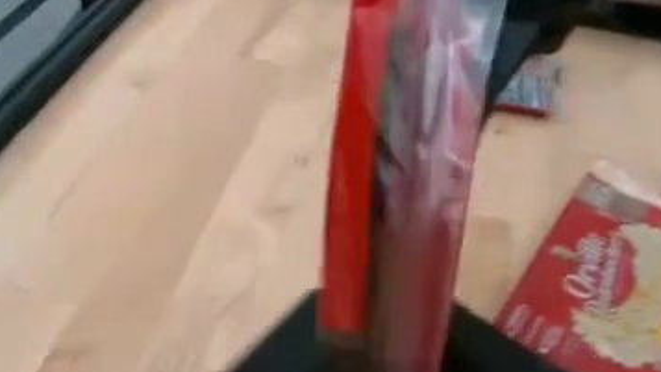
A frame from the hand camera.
[request] From this vantage point, how far off is the spot at pixel (558, 26)?
[reply] I'd estimate 8.5 in.
[request] Depth to the spot at pixel (393, 232), please.
[reply] Roughly 3.0 in from the viewpoint.
[request] Under 20 in from the camera, the spot at pixel (106, 156)?
[reply] Yes.
[request] whether the spot at pixel (123, 0) is farther from the viewer than the spot at pixel (267, 176)
[reply] Yes.
[request] Report the depth value at the spot at pixel (10, 295).
[reply] Depth: 12.8 in.
[request] For this image, determine the depth of the spot at pixel (104, 248).
[reply] It's 13.9 in away.
[request] Length of the straight line joining the spot at pixel (558, 26) and the spot at pixel (123, 0)?
[reply] Somewhere around 17.0 in.
[request] Find the distance between the spot at pixel (104, 248) and the spot at pixel (267, 176).
[reply] Somewhere around 4.6 in.
